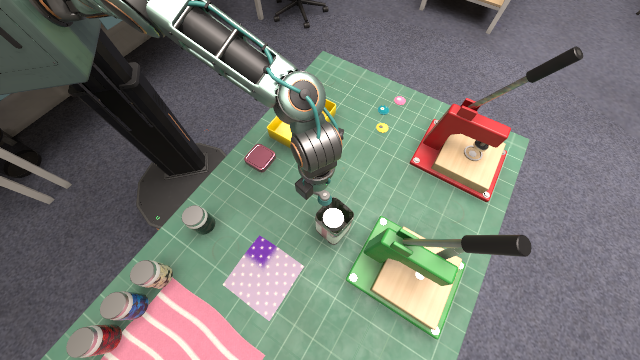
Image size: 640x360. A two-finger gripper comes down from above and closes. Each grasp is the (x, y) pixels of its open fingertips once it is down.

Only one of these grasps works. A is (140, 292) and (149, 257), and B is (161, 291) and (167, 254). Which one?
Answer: A

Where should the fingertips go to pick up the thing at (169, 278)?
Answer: [[143, 291], [158, 257]]

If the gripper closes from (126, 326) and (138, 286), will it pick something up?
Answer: No

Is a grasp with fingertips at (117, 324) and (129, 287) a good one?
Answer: Yes

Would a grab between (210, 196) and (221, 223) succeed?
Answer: No

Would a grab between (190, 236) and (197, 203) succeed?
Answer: Yes

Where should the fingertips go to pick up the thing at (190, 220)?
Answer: [[187, 231], [209, 207]]

